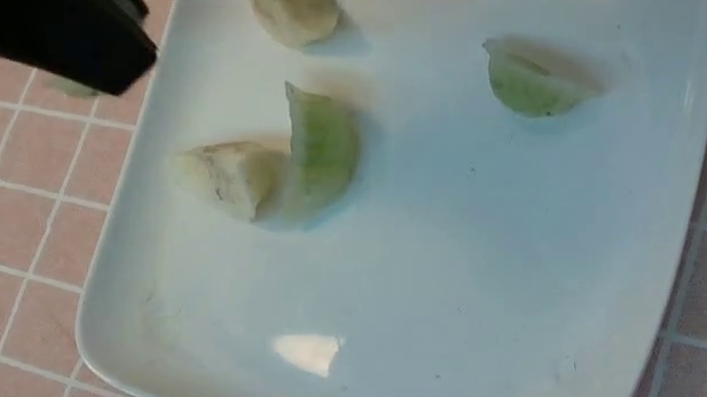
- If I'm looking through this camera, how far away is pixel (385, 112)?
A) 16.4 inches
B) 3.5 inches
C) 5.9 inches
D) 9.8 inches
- A
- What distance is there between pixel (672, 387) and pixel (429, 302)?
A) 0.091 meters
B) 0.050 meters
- A
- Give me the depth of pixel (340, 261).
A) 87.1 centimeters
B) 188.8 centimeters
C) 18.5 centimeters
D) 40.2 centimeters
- D
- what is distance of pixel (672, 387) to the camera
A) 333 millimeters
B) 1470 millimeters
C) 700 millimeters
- A
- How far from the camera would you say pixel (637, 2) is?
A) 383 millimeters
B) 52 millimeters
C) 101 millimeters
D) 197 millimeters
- A
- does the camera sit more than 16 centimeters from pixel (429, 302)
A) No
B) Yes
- B
